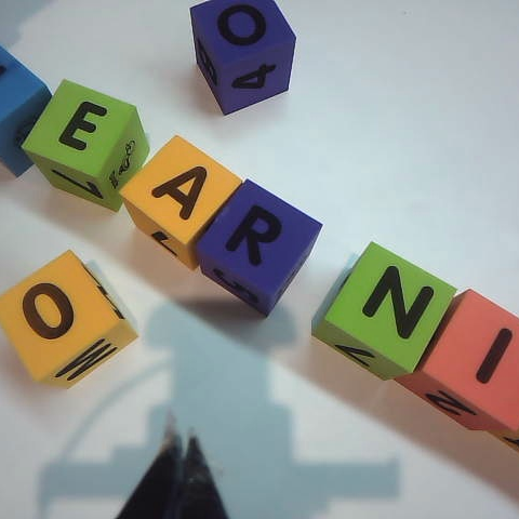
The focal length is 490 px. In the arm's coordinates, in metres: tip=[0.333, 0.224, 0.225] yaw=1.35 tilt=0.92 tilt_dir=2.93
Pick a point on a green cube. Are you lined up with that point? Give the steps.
Green cube: at (87, 143)
Where the gripper would land, going straight down: (219, 448)
Offset right in the picture ≈ -0.080 m
Offset up in the picture ≈ 0.164 m
Picture right, in the arm's axes = (cos(yaw), sin(yaw)) = (cos(1.35), sin(1.35)) = (0.219, 0.976)
Picture up, in the arm's axes = (-sin(yaw), cos(yaw)) = (-0.976, 0.219)
Move = offset right × picture right + offset up × picture up = -0.080 × (0.219, 0.976) + 0.164 × (-0.976, 0.219) = (-0.178, -0.042) m
New position = tip + move = (0.333, 0.224) + (-0.178, -0.042) = (0.155, 0.182) m
Length of the move = √((-0.178)² + (-0.042)²) = 0.183 m
Lined up (within 0.02 m)? 0.183 ≥ 0.02, so no
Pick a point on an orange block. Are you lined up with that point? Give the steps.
Orange block: at (480, 372)
Where the gripper would land, going straight down: (219, 448)
Offset right in the picture ≈ 0.129 m
Offset up in the picture ≈ 0.039 m
Picture right, in the arm's axes = (cos(yaw), sin(yaw)) = (cos(1.35), sin(1.35)) = (0.219, 0.976)
Picture up, in the arm's axes = (-sin(yaw), cos(yaw)) = (-0.976, 0.219)
Move = offset right × picture right + offset up × picture up = 0.129 × (0.219, 0.976) + 0.039 × (-0.976, 0.219) = (-0.010, 0.134) m
New position = tip + move = (0.333, 0.224) + (-0.010, 0.134) = (0.323, 0.358) m
Length of the move = √((-0.010)² + 0.134²) = 0.134 m
Lined up (within 0.02 m)? 0.134 ≥ 0.02, so no
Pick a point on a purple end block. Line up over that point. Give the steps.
Purple end block: at (257, 242)
Where the gripper would land, going straight down: (219, 448)
Offset right in the picture ≈ 0.020 m
Offset up in the picture ≈ 0.105 m
Picture right, in the arm's axes = (cos(yaw), sin(yaw)) = (cos(1.35), sin(1.35)) = (0.219, 0.976)
Picture up, in the arm's axes = (-sin(yaw), cos(yaw)) = (-0.976, 0.219)
Move = offset right × picture right + offset up × picture up = 0.020 × (0.219, 0.976) + 0.105 × (-0.976, 0.219) = (-0.098, 0.043) m
New position = tip + move = (0.333, 0.224) + (-0.098, 0.043) = (0.235, 0.267) m
Length of the move = √((-0.098)² + 0.043²) = 0.107 m
Already lined up (within 0.02 m)? 0.107 ≥ 0.02, so no
